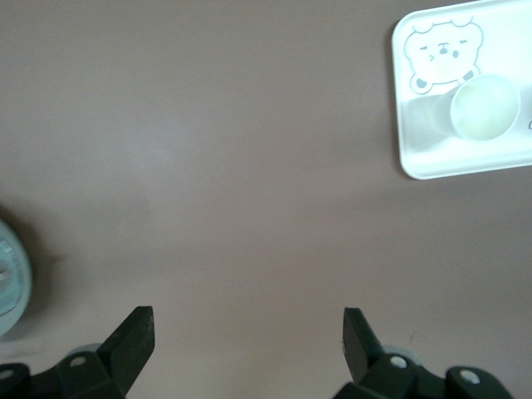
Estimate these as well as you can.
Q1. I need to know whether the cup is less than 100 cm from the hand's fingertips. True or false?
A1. True.

